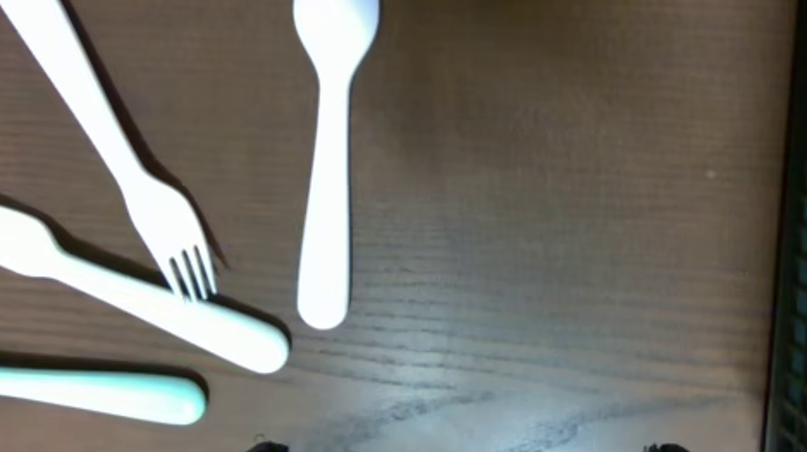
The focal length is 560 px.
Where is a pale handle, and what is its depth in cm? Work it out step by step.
Pixel: (326, 241)
Endpoints: (324, 88), (324, 329)
Size in pixels = 329 - 88 = 241 px
Real size ≈ 10.2 cm
Distance from the camera = focal length * real size / size in pixels = 560 * 10.2 / 241 = 23.7 cm
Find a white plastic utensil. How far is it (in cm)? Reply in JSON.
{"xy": [338, 14], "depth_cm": 21.6}
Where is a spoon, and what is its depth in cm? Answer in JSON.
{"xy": [138, 396], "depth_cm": 24.9}
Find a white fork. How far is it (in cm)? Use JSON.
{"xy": [160, 212], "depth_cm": 23.4}
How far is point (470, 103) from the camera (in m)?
0.230
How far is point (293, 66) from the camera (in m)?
0.228
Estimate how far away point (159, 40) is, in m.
0.227
